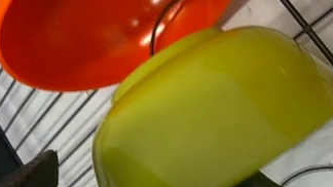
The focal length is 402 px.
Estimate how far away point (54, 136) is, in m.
0.315
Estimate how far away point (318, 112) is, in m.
0.114
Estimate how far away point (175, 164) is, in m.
0.119
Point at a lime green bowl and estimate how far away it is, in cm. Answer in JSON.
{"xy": [214, 117], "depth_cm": 11.6}
